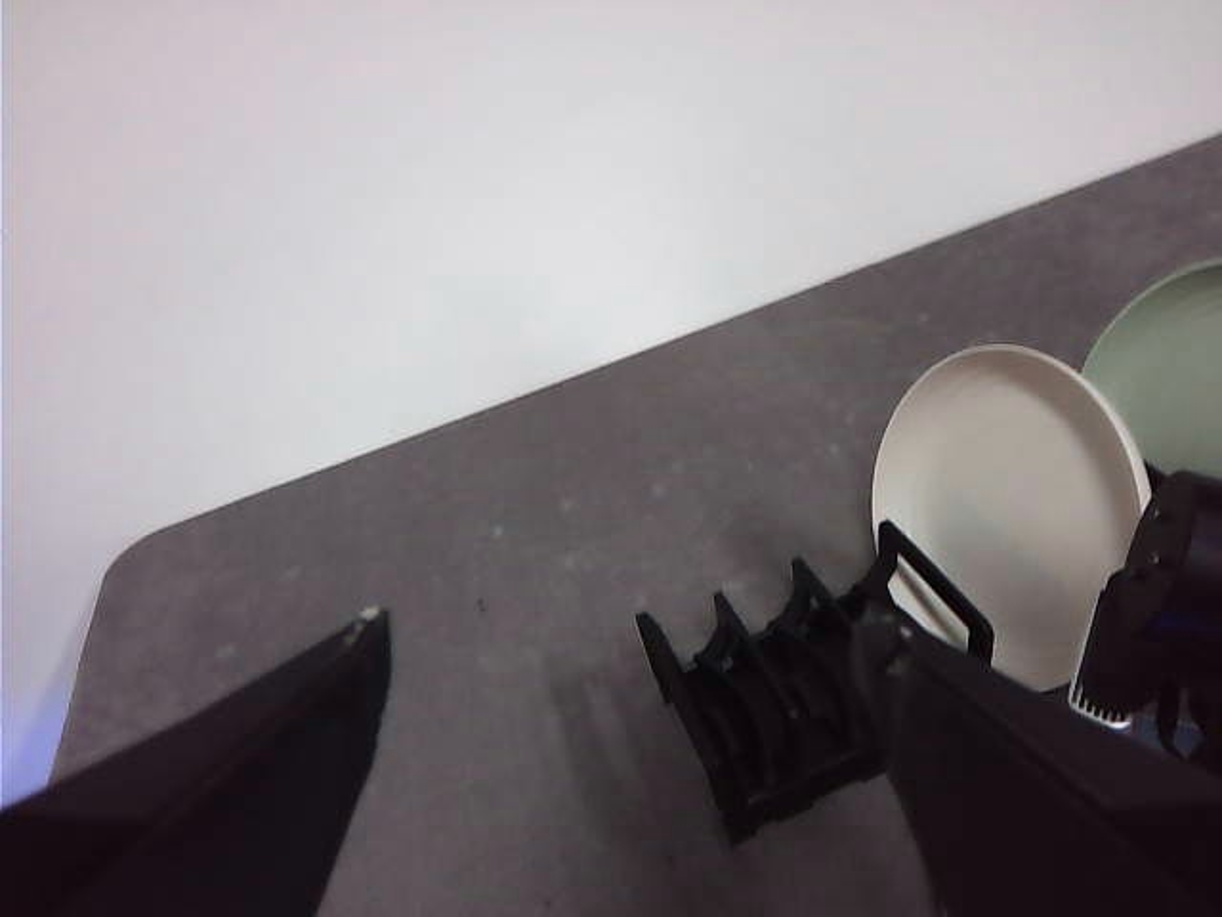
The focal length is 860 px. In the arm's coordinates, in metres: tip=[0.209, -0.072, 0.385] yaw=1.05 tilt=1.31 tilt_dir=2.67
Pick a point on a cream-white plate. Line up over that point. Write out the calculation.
Cream-white plate: pixel (1003, 497)
Spot straight below the gripper: below the image
Gap right in the image ≈ 0.173 m
Gap up in the image ≈ 0.311 m
Image right, in the arm's axes = (cos(yaw), sin(yaw)) = (cos(1.05), sin(1.05)) = (0.498, 0.867)
Image up, in the arm's axes = (-sin(yaw), cos(yaw)) = (-0.867, 0.498)
Move = gap right · image right + gap up · image up = 0.173 · (0.498, 0.867) + 0.311 · (-0.867, 0.498) = (-0.183, 0.305) m
New position = tip + move = (0.209, -0.072) + (-0.183, 0.305) = (0.026, 0.233) m
Distance to move = √((-0.183)² + 0.305²) = 0.356 m
Already lined up (within 0.02 m)? 0.356 ≥ 0.02, so no
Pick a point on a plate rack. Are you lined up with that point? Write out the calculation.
Plate rack: pixel (774, 698)
Spot straight below the gripper: below the image
Gap right in the image ≈ 0.019 m
Gap up in the image ≈ 0.254 m
Image right, in the arm's axes = (cos(yaw), sin(yaw)) = (cos(1.05), sin(1.05)) = (0.498, 0.867)
Image up, in the arm's axes = (-sin(yaw), cos(yaw)) = (-0.867, 0.498)
Move = gap right · image right + gap up · image up = 0.019 · (0.498, 0.867) + 0.254 · (-0.867, 0.498) = (-0.211, 0.143) m
New position = tip + move = (0.209, -0.072) + (-0.211, 0.143) = (-0.002, 0.071) m
Distance to move = √((-0.211)² + 0.143²) = 0.255 m
Lined up (within 0.02 m)? 0.255 ≥ 0.02, so no
